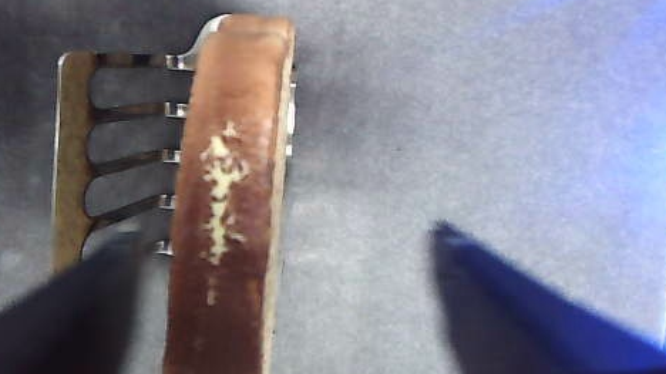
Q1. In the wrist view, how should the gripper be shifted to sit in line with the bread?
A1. 0.4 inches to the left; 0.6 inches up

